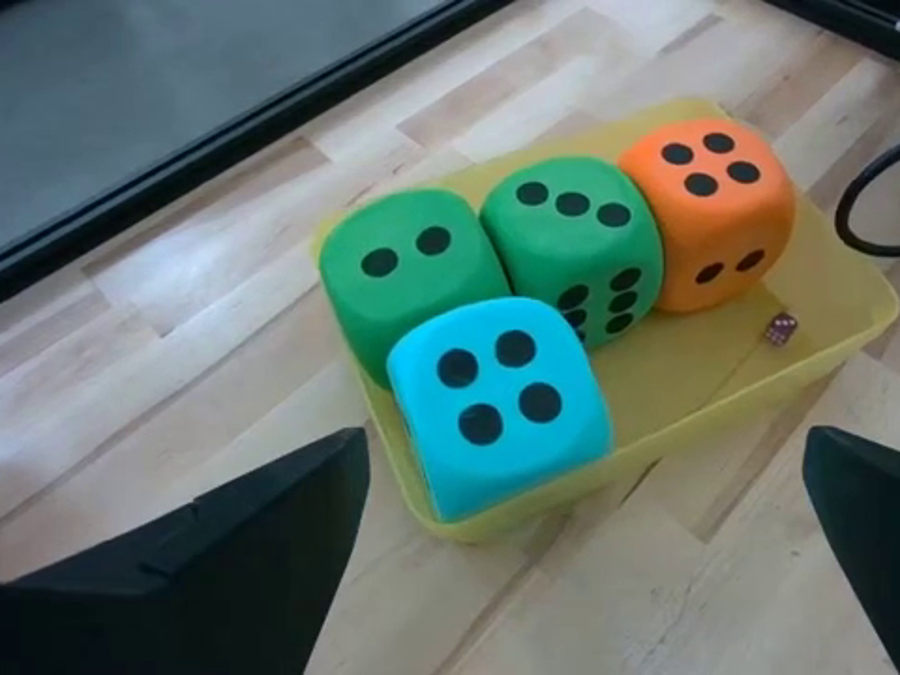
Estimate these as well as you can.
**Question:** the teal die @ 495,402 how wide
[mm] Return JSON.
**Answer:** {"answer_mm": 77}

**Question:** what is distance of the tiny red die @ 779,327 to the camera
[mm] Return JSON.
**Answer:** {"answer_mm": 347}

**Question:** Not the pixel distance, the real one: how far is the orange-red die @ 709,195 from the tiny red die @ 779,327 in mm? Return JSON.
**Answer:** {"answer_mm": 92}

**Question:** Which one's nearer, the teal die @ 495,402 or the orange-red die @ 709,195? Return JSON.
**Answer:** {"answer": "teal die"}

